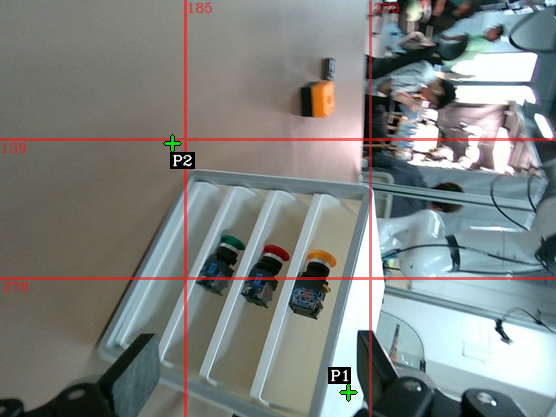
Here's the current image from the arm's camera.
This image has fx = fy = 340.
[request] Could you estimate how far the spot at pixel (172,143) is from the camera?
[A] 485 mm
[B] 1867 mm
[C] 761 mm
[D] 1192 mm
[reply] [A] 485 mm
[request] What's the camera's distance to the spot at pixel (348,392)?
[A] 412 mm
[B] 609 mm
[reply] [A] 412 mm
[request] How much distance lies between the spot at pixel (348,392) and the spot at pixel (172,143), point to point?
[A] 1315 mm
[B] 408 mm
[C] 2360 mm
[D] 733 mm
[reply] [B] 408 mm
